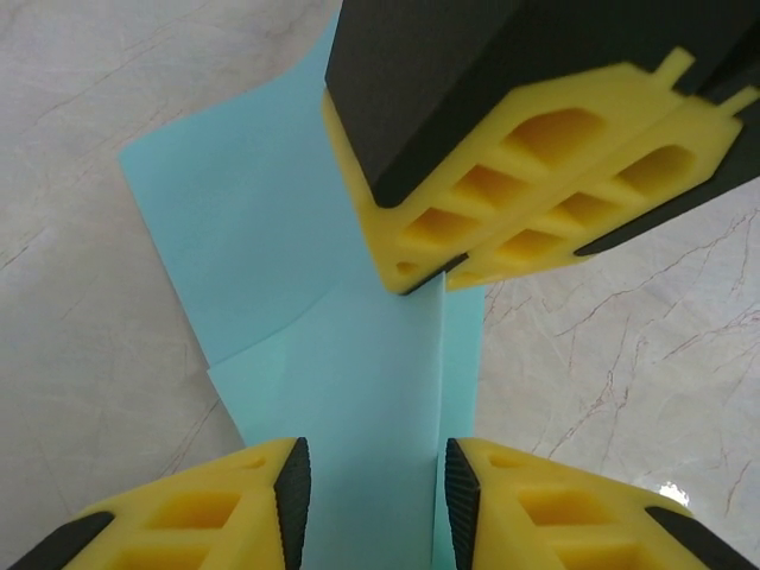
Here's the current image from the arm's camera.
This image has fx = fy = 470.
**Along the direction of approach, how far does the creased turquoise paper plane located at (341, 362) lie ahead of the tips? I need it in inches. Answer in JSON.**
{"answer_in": 1.5}

